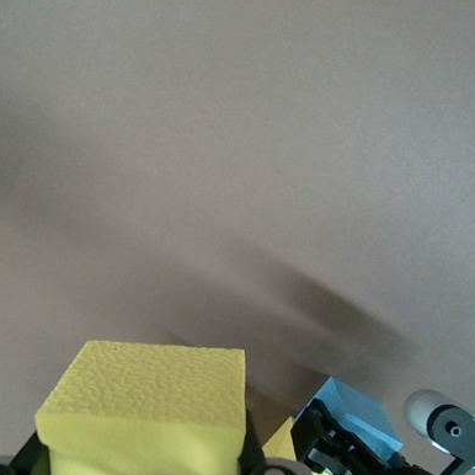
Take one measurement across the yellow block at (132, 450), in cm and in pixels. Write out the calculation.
Physical span ≈ 5.3 cm
Endpoints: (48, 450), (241, 450)
Span in pixels = 241 − 48 = 193 px
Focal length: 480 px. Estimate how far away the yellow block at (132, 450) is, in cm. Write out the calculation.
Distance from the camera = focal length × physical span / span in pixels = 480 × 5.3 / 193 = 13.2 cm
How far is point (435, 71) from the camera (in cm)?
35.3
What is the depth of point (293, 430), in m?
0.372
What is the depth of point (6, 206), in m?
0.421
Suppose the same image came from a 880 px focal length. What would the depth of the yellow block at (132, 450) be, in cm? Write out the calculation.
Distance from the camera = focal length × physical span / span in pixels = 880 × 5.3 / 193 = 24.2 cm
